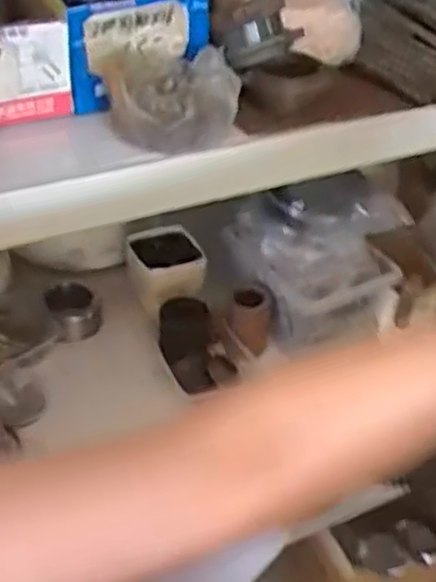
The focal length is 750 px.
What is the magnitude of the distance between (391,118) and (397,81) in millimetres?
48

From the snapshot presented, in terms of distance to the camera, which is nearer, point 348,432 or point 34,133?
point 348,432

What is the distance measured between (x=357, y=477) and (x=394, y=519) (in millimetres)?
1033

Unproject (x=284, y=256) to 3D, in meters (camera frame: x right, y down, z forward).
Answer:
(0.082, -0.041, 0.923)

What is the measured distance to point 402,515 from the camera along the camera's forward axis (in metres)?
1.316

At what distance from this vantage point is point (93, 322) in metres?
0.977

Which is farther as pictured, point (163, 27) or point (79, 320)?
point (79, 320)

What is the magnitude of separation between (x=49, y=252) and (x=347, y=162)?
1.552 ft

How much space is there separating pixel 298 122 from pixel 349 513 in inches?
30.74

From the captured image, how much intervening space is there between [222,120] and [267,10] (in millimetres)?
118

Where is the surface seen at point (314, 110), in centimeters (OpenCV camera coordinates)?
(9.2, -17.1, 72.1)

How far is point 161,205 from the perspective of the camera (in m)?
0.667

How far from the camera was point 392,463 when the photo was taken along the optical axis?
368 millimetres

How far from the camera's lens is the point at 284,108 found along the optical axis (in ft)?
2.357

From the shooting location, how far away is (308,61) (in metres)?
0.758

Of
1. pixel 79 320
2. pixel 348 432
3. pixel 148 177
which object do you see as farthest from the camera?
pixel 79 320

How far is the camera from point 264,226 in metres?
0.922

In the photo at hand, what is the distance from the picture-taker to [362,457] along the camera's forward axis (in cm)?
35.7

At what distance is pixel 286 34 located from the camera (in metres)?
0.734

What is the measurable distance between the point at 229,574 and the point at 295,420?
0.757 metres

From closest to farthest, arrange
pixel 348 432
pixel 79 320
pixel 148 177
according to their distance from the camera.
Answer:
pixel 348 432, pixel 148 177, pixel 79 320

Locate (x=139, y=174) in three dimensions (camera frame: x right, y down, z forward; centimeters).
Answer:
(-6.5, -9.7, 63.6)
